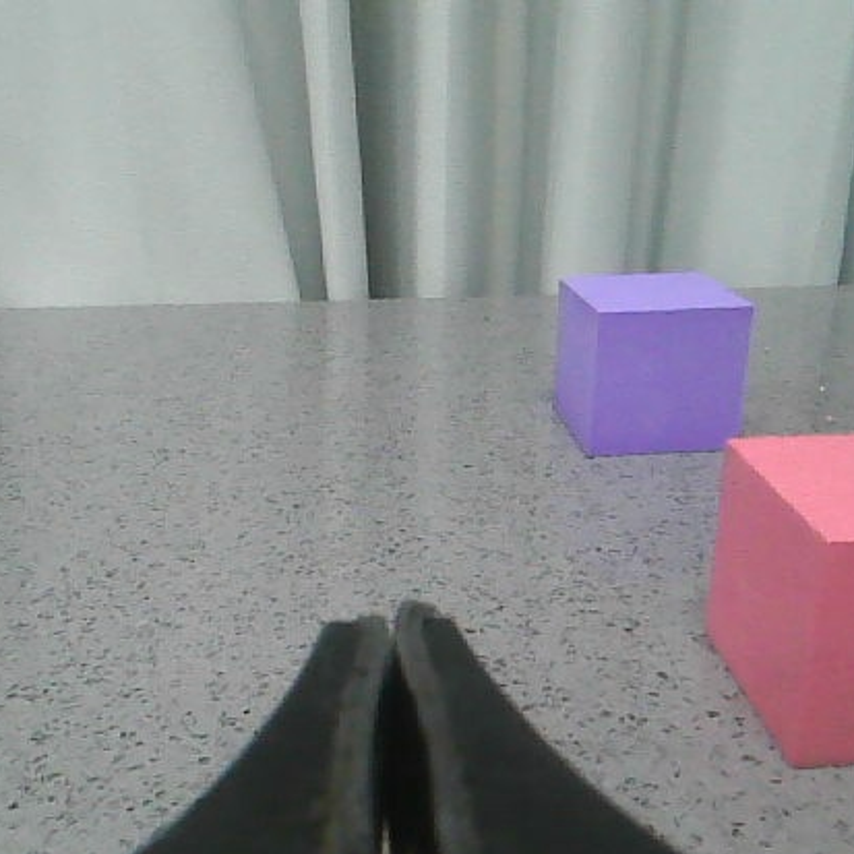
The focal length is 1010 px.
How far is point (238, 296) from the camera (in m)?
0.644
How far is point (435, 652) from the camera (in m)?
0.107
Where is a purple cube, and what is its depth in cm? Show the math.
Position in the image: (654, 342)
Edges: (557, 363), (745, 363)
Apparent size = 745 - 557 = 188 px
Physical size: about 7.7 cm
Distance from the camera = focal length * physical size / apparent size = 1010 * 7.7 / 188 = 41.4 cm
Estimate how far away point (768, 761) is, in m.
0.235
